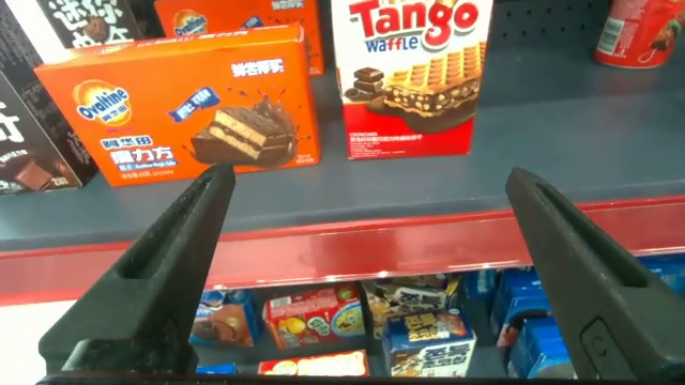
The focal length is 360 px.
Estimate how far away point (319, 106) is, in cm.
36.7
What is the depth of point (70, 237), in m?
0.250
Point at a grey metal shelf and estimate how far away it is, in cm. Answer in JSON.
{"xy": [450, 175], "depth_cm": 26.8}
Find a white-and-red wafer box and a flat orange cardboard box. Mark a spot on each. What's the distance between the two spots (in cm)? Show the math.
White-and-red wafer box: at (412, 74), depth ≈ 24.5 cm
Flat orange cardboard box: at (183, 107), depth ≈ 25.4 cm
Gap across the image ≈ 16.2 cm
Depth gap = 25.4 − 24.5 = 0.9 cm
Total distance = √(gap across the image² + depth gap²) = √(16.2² + 0.9²) = 16.2 cm
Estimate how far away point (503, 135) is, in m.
0.306
